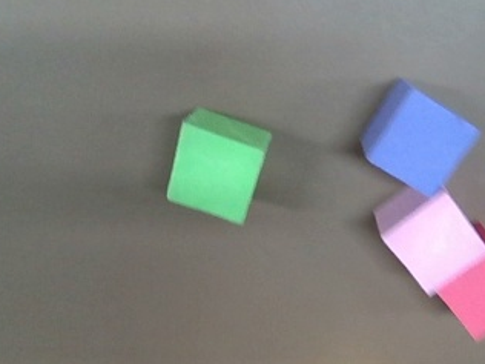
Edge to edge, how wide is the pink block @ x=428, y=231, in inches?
2.3 inches.
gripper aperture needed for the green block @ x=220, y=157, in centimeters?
6.0 centimeters.
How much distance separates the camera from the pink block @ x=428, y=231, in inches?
17.6 inches.
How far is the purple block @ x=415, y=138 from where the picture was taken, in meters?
0.420 meters.
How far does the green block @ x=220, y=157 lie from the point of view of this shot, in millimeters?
425 millimeters.
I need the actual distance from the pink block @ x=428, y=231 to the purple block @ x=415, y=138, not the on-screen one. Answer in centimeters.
7.1 centimeters.
